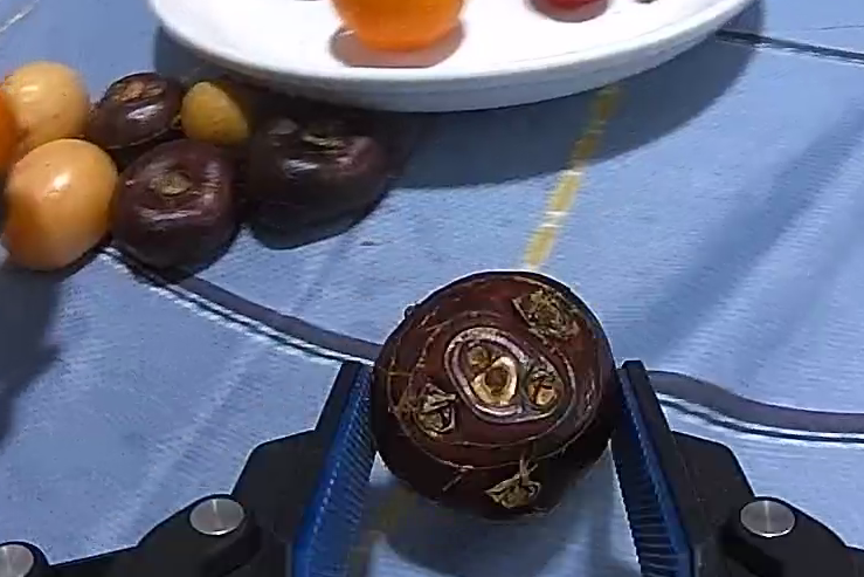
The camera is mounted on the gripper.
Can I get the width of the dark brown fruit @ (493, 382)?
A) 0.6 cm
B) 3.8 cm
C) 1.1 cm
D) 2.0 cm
B
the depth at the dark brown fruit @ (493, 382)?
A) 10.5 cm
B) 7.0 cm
A
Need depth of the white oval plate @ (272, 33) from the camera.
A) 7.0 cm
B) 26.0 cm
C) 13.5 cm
B
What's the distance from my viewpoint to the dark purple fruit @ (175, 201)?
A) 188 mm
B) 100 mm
A
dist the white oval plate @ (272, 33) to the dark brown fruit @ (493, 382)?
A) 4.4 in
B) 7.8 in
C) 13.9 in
B
